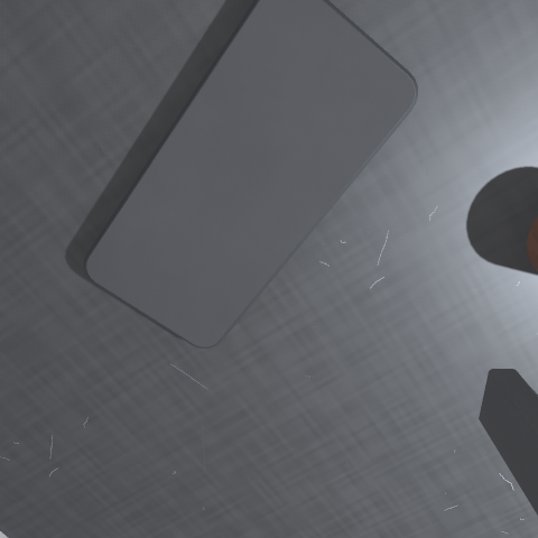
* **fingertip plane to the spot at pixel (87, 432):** 14 centimetres
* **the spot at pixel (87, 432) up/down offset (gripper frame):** 13 centimetres down
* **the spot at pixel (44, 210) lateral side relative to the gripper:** left
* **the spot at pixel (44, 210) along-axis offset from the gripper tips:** 14 centimetres
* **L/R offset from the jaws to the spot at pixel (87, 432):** 9 centimetres to the left
